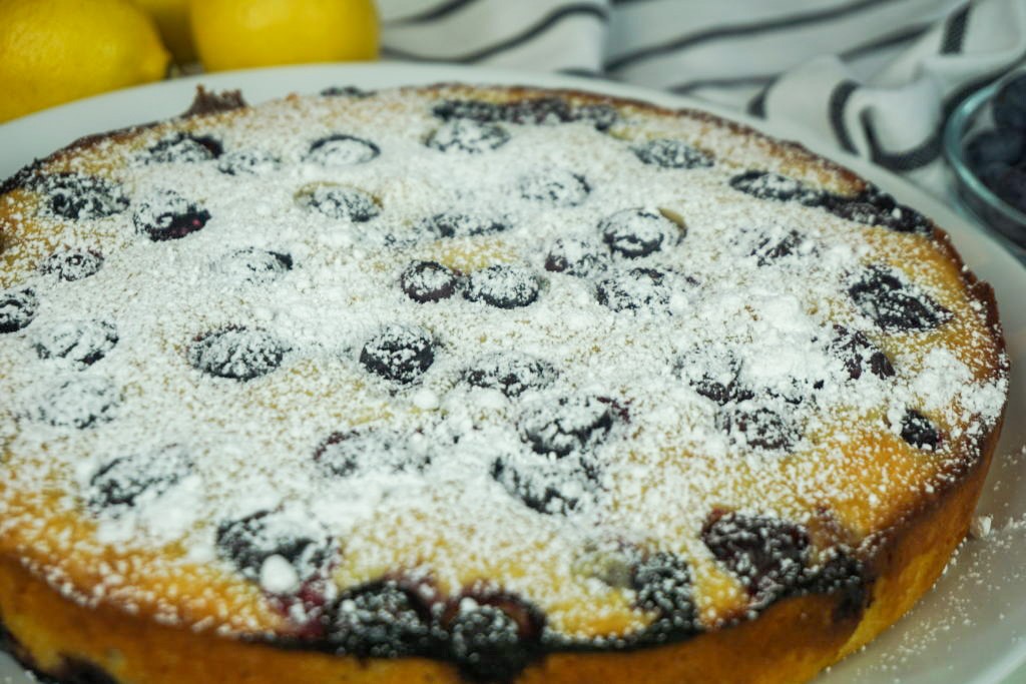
Question: Measure how far the point at (47, 509) and the blueberry near (370, 454) are from each other. I need it in cm. Return JSON.
Answer: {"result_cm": 4.7}

Question: Depth check: which is nearer the camera, the blueberry near (370, 454) or the point at (127, 151)? Return JSON.
Answer: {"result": "blueberry near (370, 454)"}

Question: Which is the far one, the point at (47, 509) or the point at (830, 227)? Return JSON.
Answer: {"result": "point at (830, 227)"}

Question: Report the depth value at the point at (352, 186). I need it in cm. Return JSON.
Answer: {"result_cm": 30.3}

